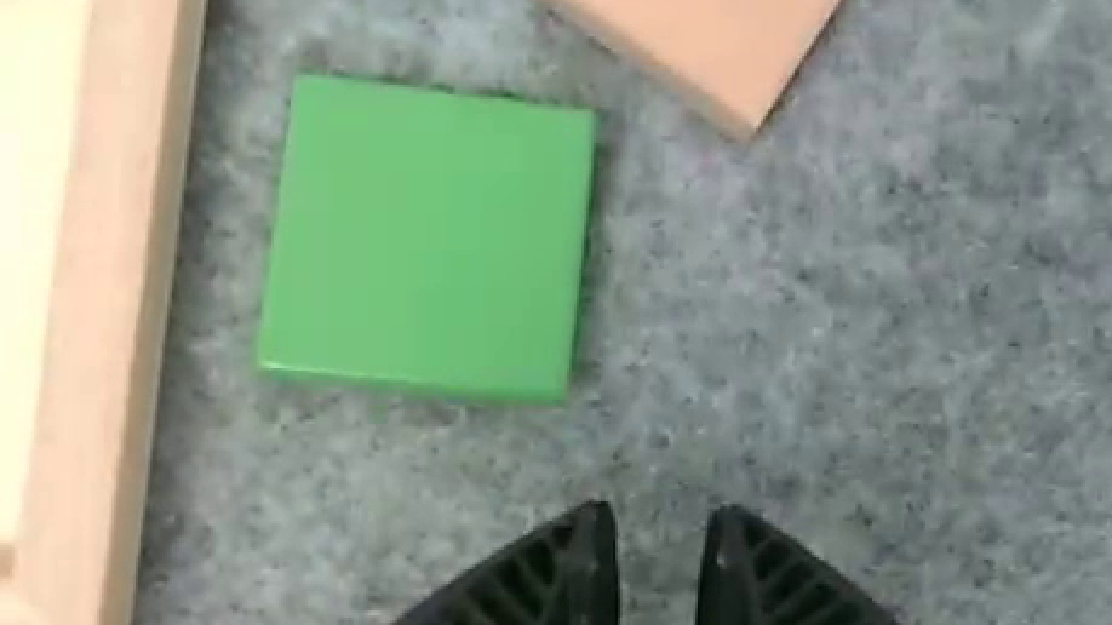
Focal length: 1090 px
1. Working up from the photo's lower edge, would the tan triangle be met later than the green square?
Yes
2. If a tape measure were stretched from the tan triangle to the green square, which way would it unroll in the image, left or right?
Left
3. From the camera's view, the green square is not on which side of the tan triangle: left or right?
Right
